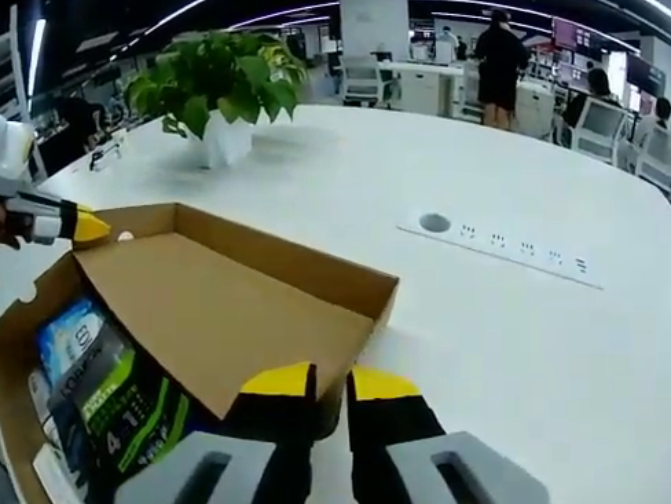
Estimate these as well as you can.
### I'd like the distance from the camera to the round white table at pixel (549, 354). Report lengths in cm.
19.9 cm

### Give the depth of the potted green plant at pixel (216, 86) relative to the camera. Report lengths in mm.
423 mm

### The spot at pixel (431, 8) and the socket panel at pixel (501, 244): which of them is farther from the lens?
The spot at pixel (431, 8)

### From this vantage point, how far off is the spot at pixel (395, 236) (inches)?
13.7 in

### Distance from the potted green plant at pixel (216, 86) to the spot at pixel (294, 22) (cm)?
600.5 cm

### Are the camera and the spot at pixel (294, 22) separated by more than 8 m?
No

